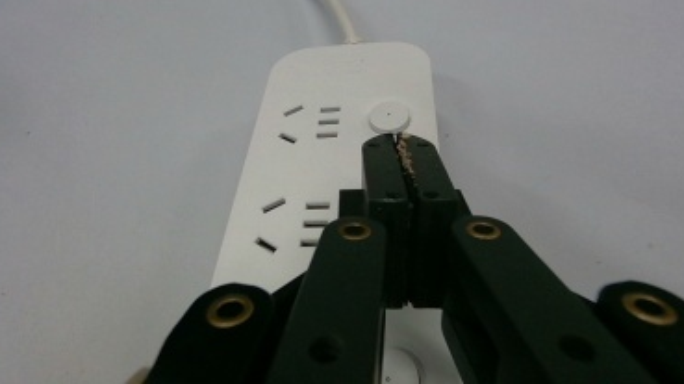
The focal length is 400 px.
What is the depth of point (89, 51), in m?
0.271
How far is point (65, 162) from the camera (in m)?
0.200
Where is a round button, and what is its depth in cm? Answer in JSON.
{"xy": [390, 115], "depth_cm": 14.3}
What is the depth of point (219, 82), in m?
0.228
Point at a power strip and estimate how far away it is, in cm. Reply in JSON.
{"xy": [349, 91], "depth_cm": 15.6}
